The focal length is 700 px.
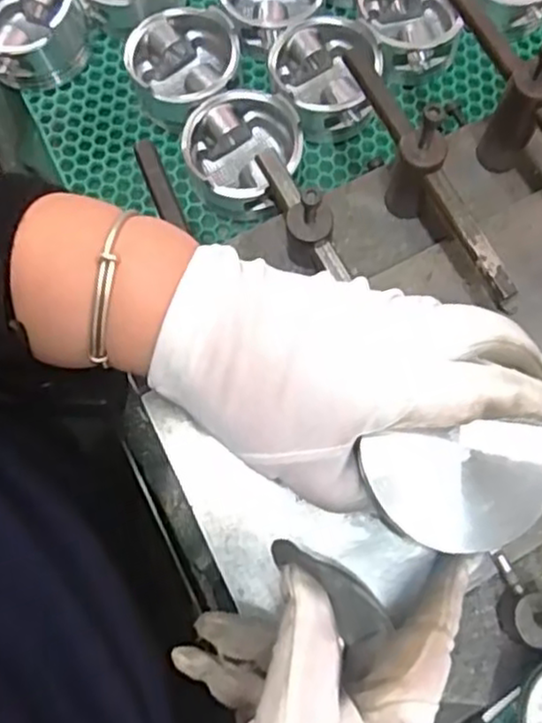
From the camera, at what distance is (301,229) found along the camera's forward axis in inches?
13.10

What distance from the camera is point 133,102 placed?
524mm

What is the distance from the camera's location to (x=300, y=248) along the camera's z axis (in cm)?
33.9

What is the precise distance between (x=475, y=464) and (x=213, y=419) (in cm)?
10.4

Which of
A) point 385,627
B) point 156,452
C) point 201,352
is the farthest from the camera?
point 156,452

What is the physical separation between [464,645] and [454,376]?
13.3cm

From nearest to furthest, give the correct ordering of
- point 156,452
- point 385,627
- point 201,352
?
point 201,352
point 385,627
point 156,452

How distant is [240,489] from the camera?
343 millimetres

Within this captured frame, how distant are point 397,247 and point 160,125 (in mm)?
240

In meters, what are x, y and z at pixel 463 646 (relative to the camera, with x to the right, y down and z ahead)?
(0.086, 0.123, 0.325)

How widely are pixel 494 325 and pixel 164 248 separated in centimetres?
13.4

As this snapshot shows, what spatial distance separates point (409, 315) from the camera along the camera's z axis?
0.283 meters

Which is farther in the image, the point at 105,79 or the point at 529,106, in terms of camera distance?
the point at 105,79

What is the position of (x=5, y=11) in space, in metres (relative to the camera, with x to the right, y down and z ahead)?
(-0.200, -0.264, 0.514)

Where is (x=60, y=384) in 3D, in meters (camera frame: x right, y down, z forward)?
(-0.089, 0.008, 0.315)

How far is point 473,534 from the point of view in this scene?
276mm

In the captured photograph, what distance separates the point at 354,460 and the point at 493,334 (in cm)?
7.5

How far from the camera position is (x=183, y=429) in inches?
13.61

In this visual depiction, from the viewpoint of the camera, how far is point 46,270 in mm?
260

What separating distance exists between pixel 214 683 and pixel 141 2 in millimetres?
437

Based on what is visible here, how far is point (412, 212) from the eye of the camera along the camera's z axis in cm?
37.1

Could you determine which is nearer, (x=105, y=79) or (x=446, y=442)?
(x=446, y=442)

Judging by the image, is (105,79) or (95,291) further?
(105,79)
